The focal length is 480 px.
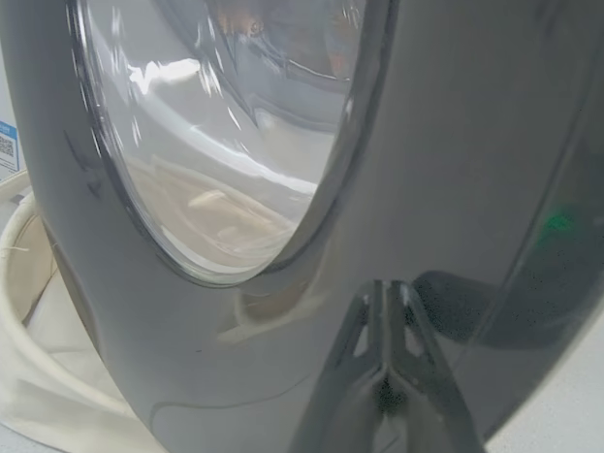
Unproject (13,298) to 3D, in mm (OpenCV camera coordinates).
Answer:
(-237, 61, 444)

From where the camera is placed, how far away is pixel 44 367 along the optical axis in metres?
0.393

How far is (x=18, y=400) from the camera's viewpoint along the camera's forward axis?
1.497 ft

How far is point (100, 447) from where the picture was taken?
49.0 cm

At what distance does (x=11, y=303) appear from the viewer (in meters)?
0.407

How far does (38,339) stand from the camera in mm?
477

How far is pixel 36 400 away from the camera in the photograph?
449 millimetres

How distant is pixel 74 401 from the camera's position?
1.429ft

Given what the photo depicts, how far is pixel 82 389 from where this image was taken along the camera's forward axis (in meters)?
0.393

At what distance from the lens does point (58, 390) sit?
1.332 feet
